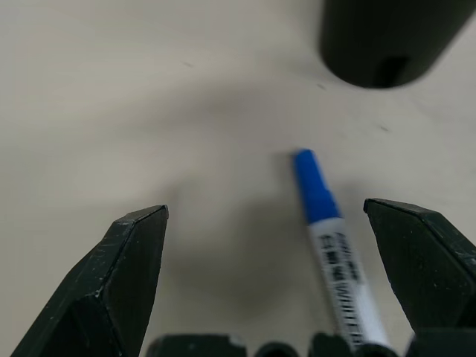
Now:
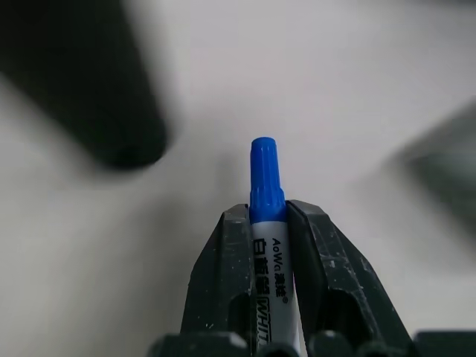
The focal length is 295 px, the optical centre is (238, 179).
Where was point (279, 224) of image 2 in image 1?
on the gripper
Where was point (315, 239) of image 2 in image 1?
on the gripper
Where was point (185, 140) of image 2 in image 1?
[405, 89]
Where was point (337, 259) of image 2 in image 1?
on the gripper
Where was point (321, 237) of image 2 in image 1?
on the gripper
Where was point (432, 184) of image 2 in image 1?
out of view
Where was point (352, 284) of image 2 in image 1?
on the gripper
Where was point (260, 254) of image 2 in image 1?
on the gripper
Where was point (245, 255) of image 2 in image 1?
on the gripper
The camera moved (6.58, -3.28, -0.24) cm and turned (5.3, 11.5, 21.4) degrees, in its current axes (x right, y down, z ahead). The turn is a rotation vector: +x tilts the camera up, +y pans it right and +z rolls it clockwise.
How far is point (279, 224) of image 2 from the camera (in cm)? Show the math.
Match in image 1: it moves with the camera, so can't triangulate
Depth by eye ~ 9.5 cm
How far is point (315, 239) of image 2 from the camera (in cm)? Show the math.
Match in image 1: it moves with the camera, so can't triangulate
Depth by eye ~ 7.2 cm
